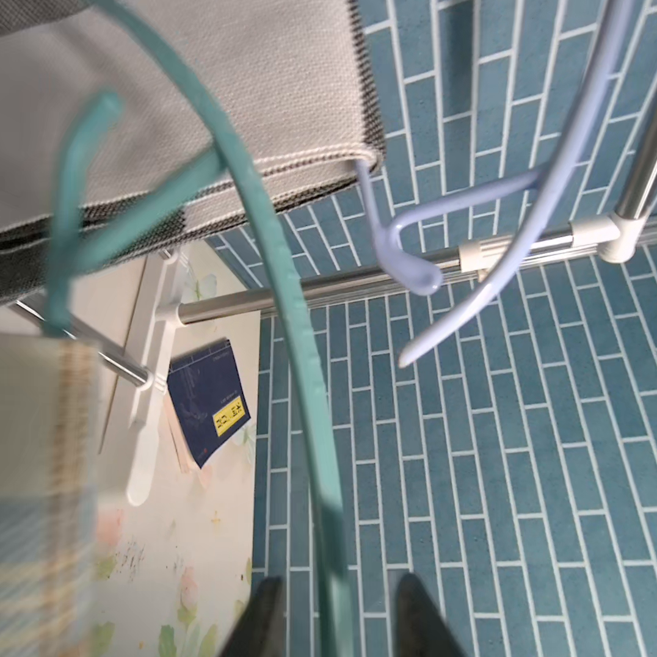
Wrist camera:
the plaid cloth at 3,51 left-right relation to gripper = left
gripper line to the plaid cloth at 3,51, vertical (wrist cam) = 11 cm up
